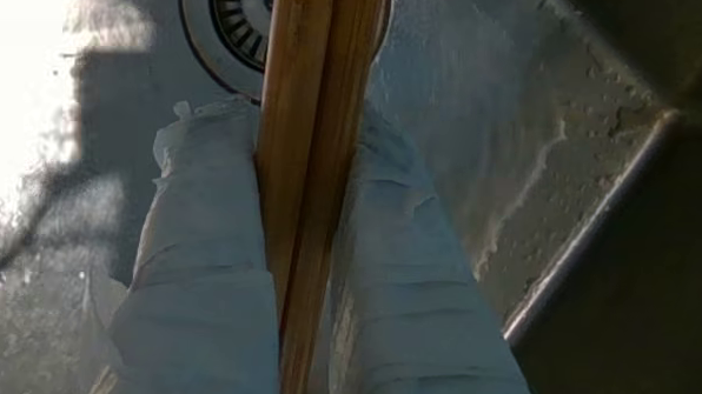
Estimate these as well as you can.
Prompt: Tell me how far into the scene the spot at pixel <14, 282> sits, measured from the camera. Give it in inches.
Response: The depth is 14.5 inches.

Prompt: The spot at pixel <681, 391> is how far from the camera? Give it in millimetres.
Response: Around 395 millimetres.

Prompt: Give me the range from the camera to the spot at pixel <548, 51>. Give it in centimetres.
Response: I'd estimate 46.3 centimetres.

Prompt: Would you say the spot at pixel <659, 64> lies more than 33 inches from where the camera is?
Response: no

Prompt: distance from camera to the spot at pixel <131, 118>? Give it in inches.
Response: Roughly 15.0 inches from the viewpoint.

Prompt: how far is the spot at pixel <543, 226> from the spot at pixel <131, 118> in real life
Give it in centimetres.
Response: 25.1 centimetres

